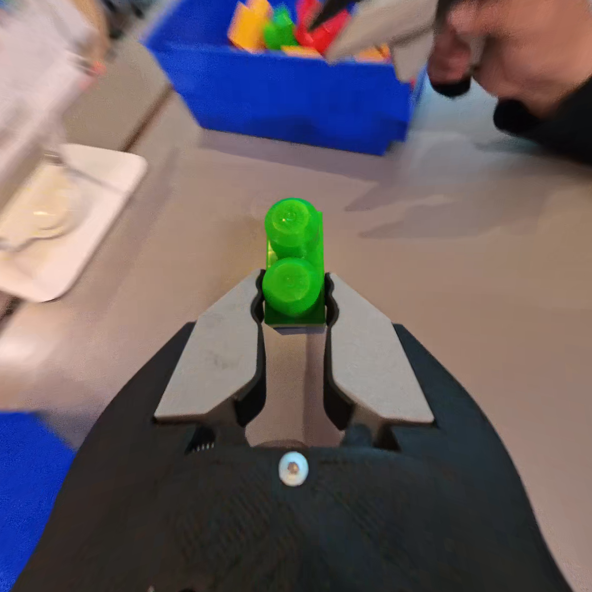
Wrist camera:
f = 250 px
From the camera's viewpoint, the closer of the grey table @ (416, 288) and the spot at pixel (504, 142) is the grey table @ (416, 288).
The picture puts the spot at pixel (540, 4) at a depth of 15.5 centimeters.
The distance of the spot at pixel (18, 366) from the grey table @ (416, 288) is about 42.7 centimeters.
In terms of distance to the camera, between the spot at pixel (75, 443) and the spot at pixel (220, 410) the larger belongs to the spot at pixel (75, 443).
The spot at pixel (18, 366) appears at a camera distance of 26.8 centimeters.
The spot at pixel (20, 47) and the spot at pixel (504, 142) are 47.3 centimeters apart.
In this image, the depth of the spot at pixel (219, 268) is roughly 27.9 centimeters.
